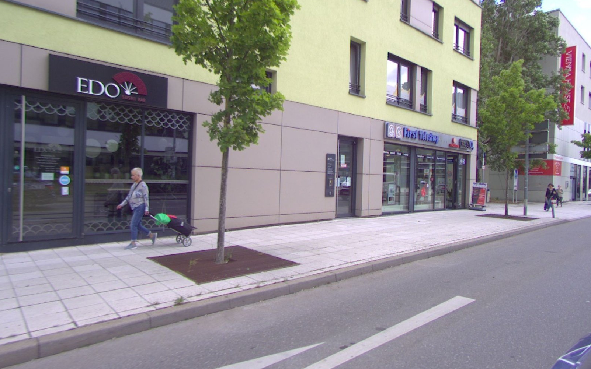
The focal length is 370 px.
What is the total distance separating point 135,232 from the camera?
7.19 m

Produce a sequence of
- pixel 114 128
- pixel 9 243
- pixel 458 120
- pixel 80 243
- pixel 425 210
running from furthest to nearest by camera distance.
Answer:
pixel 458 120 → pixel 425 210 → pixel 114 128 → pixel 80 243 → pixel 9 243

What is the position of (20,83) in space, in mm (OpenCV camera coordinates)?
(-4956, -1744, 6308)

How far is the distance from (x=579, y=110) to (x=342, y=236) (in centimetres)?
3601

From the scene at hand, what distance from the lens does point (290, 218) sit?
10864mm

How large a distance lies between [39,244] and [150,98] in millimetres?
3550

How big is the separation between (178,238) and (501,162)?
91.1ft

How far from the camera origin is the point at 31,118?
31.9 feet

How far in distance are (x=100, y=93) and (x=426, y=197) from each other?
48.5ft

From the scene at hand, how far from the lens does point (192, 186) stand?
29.0 ft

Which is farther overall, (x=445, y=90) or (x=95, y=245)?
(x=445, y=90)

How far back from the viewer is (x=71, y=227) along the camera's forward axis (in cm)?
715

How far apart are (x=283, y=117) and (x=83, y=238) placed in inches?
235

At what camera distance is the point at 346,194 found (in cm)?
1462

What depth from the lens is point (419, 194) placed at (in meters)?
17.3

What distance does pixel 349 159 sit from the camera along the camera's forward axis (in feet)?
47.6

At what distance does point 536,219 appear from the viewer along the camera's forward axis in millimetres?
14835

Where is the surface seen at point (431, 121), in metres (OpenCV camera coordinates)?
(5.93, -2.65, 16.29)

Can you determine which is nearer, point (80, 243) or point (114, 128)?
point (80, 243)

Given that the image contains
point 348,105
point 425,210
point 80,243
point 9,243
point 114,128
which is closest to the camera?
point 9,243

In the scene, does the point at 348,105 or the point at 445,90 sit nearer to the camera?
the point at 348,105

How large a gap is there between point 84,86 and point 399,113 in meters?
11.2

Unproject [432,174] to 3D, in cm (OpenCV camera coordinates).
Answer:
(641, -49, 1757)
